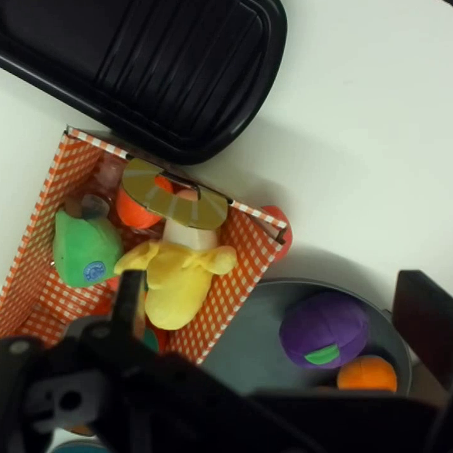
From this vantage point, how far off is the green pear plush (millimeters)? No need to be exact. 381 millimeters.
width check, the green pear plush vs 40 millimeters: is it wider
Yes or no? Yes.
